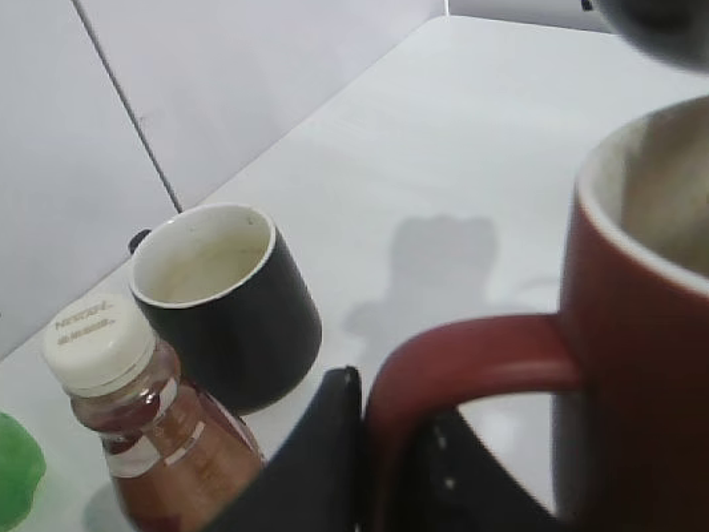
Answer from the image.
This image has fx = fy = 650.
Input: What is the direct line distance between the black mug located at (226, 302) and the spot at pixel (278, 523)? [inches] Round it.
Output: About 9 inches, straight-line.
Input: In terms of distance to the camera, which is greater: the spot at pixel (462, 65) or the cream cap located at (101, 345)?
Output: The spot at pixel (462, 65) is further.
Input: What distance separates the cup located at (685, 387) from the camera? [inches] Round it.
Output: 3 inches from the camera.
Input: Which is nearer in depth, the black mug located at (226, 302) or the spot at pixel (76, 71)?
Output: The black mug located at (226, 302) is closer to the camera.
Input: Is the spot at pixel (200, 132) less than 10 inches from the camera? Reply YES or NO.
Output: NO
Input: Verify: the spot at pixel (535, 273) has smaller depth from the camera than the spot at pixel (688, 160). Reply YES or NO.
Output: NO
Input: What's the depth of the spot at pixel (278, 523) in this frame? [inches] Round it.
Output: It's 3 inches away.
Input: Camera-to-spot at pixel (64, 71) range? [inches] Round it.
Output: It's roughly 16 inches from the lens.
